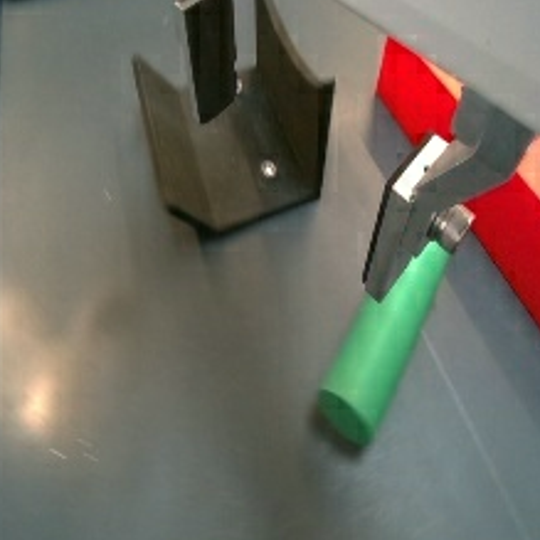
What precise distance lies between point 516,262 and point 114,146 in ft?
0.94

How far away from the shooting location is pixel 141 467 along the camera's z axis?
19.7 centimetres

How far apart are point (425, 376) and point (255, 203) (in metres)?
0.13

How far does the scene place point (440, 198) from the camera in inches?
4.13

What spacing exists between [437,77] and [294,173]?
0.11 metres

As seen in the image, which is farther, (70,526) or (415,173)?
(70,526)

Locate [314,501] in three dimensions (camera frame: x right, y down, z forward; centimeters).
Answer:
(2.2, 8.5, 19.1)

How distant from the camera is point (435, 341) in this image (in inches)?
8.96

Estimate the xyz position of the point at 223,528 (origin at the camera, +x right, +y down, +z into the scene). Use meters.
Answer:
(-0.022, 0.092, 0.186)

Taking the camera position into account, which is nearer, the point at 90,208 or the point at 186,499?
the point at 186,499

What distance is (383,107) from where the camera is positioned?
1.036 feet

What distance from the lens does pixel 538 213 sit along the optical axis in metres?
0.21

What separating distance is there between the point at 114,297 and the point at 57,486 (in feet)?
0.27

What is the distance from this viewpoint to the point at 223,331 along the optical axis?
22.9 cm

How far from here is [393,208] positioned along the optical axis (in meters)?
0.12

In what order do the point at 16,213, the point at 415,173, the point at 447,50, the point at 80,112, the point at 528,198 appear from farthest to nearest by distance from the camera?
the point at 80,112
the point at 16,213
the point at 528,198
the point at 415,173
the point at 447,50

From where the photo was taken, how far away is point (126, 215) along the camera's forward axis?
0.27m

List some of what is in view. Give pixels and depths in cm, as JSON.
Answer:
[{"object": "peg", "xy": [383, 351], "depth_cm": 19.3}]
